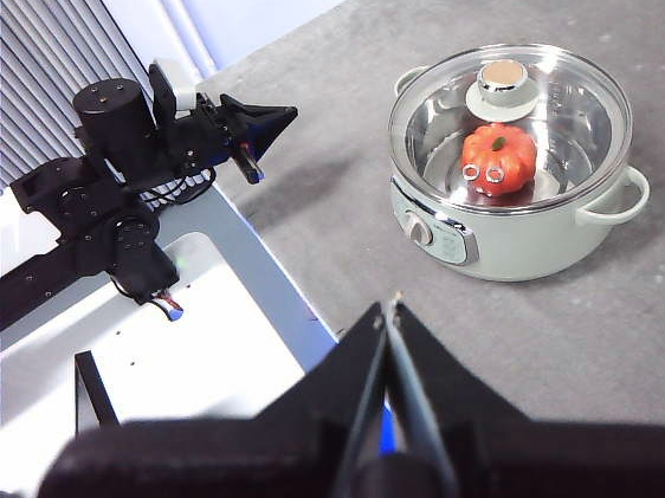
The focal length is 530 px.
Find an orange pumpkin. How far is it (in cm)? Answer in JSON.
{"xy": [498, 161], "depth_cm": 55.2}
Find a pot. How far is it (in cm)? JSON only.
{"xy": [524, 234], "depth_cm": 48.8}
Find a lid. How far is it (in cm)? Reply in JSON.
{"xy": [587, 122], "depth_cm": 57.2}
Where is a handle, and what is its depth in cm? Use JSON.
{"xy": [585, 217], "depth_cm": 47.4}
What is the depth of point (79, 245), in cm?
48.4
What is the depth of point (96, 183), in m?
0.47
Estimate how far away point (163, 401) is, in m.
0.56
